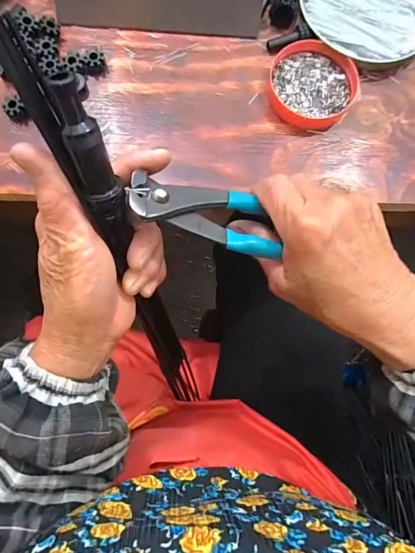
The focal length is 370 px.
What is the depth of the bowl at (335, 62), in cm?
33.8
